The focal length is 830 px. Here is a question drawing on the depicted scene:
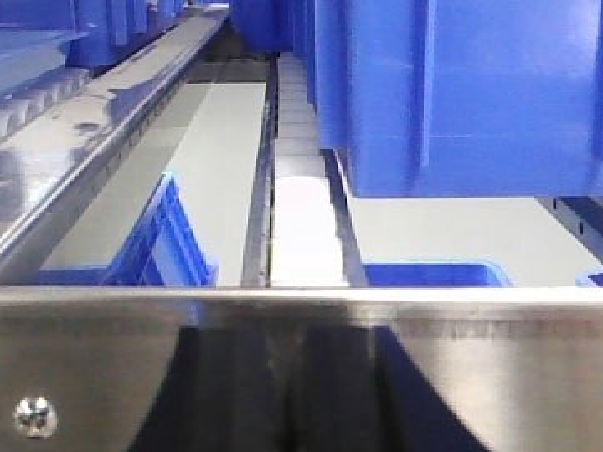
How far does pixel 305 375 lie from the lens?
9.8 centimetres

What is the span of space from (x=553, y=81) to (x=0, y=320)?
206 millimetres

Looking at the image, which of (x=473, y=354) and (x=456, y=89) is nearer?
(x=473, y=354)

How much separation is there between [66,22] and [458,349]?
51.0 cm

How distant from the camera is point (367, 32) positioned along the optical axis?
0.284m

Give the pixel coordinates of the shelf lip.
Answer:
[582, 436]

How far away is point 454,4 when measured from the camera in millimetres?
282

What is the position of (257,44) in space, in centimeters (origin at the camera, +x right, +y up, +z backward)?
(-4.8, 19.5, -87.4)

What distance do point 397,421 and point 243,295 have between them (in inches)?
3.77

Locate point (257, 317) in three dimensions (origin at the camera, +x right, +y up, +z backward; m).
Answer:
(-0.010, -0.020, -0.181)

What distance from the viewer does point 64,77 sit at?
0.578 meters

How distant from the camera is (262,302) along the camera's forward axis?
0.181m

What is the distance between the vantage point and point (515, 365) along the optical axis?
18.4cm

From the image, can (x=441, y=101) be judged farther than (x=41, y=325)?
Yes

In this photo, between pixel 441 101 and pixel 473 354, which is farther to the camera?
pixel 441 101

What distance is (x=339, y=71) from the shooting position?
1.047ft

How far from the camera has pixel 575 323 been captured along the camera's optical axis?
0.183 meters

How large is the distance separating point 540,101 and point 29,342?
0.199m
